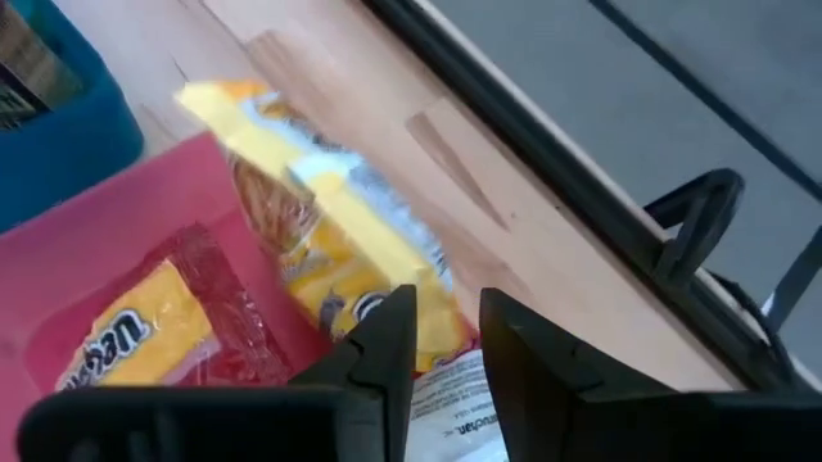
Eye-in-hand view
- Find the gripper-frame vertical offset from the pointing axis to the blue tray seen at x=78, y=143. (Unit: millimeters) Return JSON. Count down as positive.
- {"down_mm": -25}
- How should I move, left or right, to get my gripper in line with the blue tray seen at x=78, y=143? Return JSON.
- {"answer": "left"}
- How far does the TCP still need to travel forward to reach the level of the blue tray seen at x=78, y=143 in millimeters? Return JSON.
- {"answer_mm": 116}
